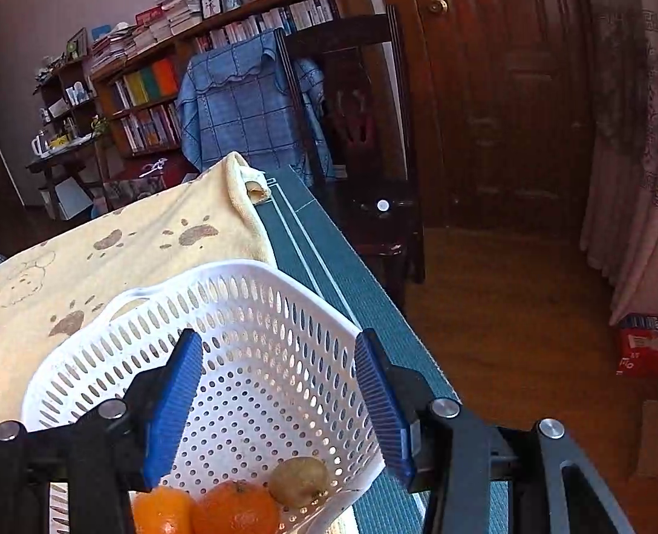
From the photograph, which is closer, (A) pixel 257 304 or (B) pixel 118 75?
(A) pixel 257 304

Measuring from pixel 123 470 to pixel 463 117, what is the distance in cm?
148.9

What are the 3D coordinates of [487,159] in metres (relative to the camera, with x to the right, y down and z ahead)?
(0.643, -0.413, 1.346)

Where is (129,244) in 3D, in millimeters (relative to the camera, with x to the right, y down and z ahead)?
(-241, -25, 405)

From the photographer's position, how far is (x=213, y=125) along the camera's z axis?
1.305 m

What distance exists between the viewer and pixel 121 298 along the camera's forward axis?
0.203 m

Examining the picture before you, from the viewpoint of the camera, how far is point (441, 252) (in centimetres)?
145.5

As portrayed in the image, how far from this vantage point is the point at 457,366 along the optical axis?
1018mm

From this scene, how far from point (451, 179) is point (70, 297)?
143.6 cm

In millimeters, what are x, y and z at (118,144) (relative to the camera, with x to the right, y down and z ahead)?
(-1253, -740, 1895)

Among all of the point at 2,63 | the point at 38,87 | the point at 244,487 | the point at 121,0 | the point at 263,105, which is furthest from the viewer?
the point at 2,63

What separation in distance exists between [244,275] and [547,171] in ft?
4.693

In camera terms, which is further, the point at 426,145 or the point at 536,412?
the point at 426,145

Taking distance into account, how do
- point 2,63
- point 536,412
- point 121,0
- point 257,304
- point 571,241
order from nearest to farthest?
point 257,304 < point 536,412 < point 571,241 < point 121,0 < point 2,63

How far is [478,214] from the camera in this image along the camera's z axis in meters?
1.490

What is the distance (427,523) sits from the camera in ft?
0.172

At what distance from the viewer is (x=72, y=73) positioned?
1924 millimetres

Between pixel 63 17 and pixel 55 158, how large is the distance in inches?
45.30

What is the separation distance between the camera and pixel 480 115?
1.256 meters

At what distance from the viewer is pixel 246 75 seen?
44.74 inches

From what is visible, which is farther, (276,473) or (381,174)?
(381,174)

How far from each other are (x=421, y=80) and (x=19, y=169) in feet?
16.243

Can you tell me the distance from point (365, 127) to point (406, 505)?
1136 mm
